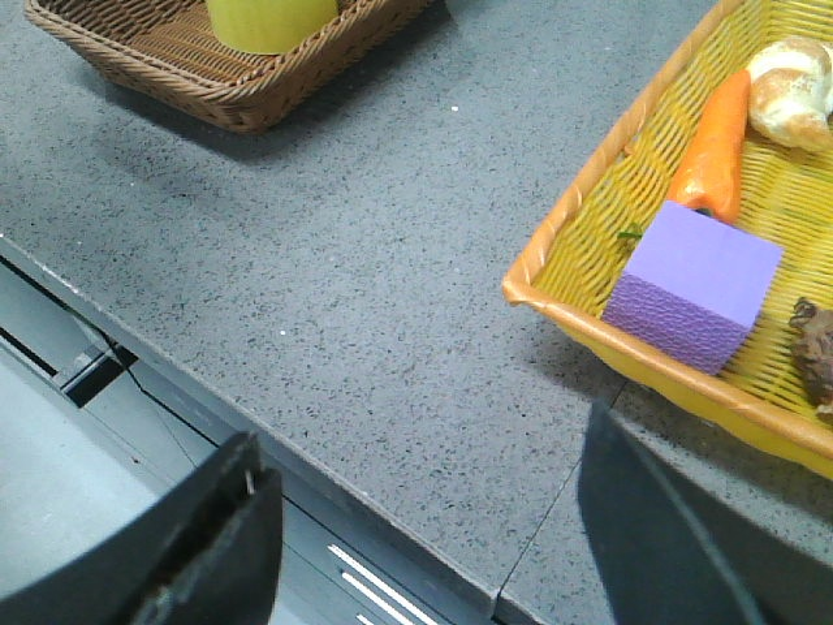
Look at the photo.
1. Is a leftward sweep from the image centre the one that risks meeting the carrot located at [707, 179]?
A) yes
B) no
B
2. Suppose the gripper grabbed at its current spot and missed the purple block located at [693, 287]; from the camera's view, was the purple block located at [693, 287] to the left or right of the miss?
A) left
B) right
B
